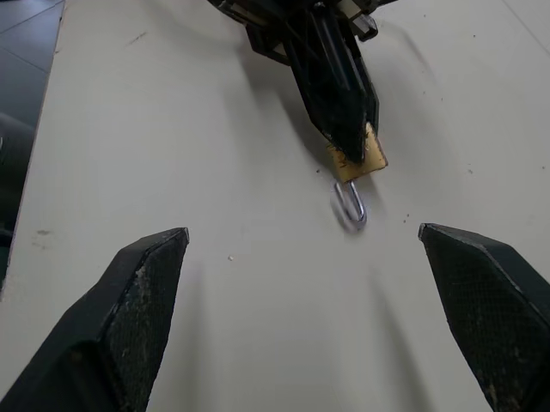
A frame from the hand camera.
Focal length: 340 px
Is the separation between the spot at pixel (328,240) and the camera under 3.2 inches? no
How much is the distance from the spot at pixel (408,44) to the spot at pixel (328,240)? 8 inches
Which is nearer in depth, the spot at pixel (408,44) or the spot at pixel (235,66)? the spot at pixel (235,66)
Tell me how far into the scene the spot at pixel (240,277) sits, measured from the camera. 6 inches
